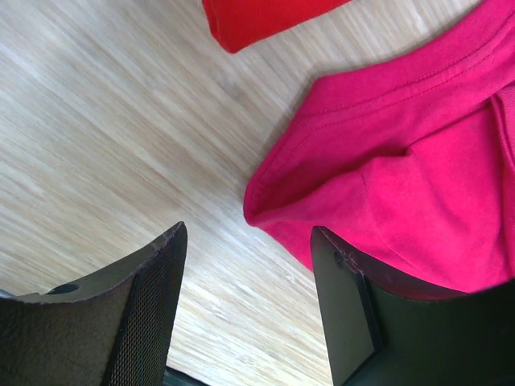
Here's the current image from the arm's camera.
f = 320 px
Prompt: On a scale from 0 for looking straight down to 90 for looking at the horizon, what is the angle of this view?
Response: 25 deg

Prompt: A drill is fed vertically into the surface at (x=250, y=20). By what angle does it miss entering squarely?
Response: 29 deg

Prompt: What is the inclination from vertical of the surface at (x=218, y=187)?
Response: 90 deg

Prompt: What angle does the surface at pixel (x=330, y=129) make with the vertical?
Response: 87 deg

